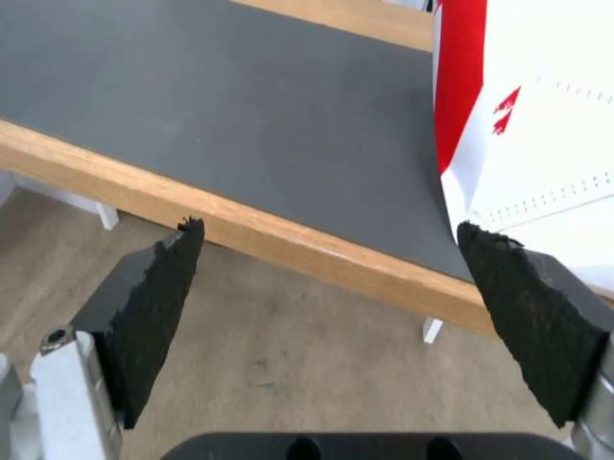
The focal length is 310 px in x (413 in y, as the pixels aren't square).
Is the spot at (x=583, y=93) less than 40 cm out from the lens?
Yes.
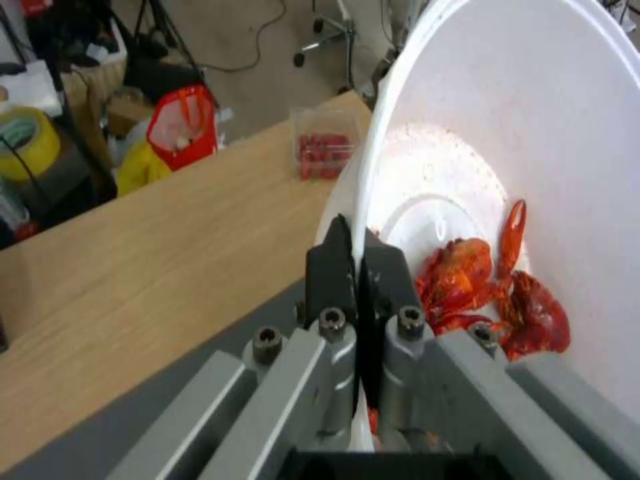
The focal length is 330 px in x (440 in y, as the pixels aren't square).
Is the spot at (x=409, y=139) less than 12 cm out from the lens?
No.
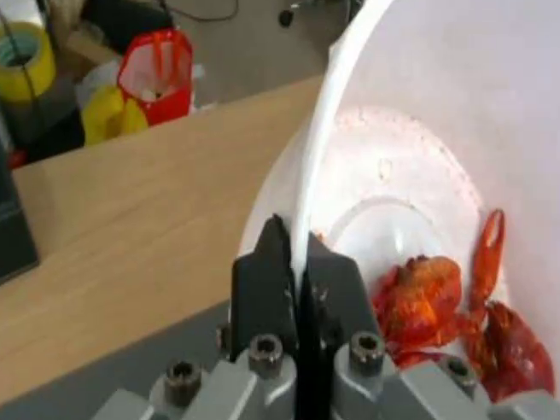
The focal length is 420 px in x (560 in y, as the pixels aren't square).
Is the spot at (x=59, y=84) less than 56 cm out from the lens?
No.
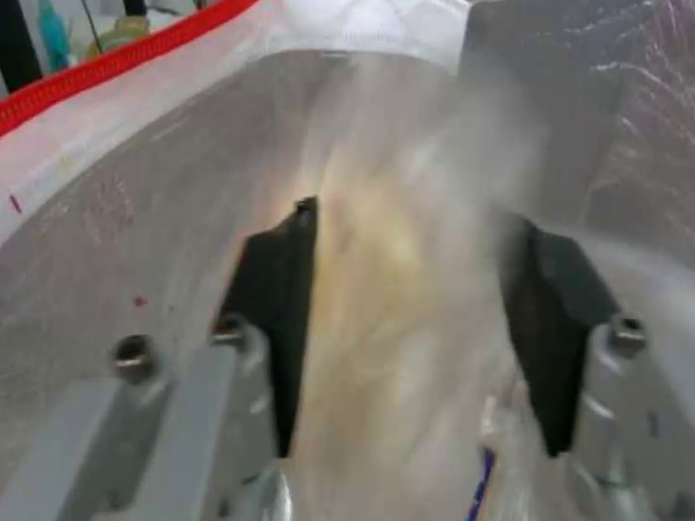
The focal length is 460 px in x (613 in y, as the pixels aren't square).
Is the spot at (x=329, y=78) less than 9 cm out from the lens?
No.
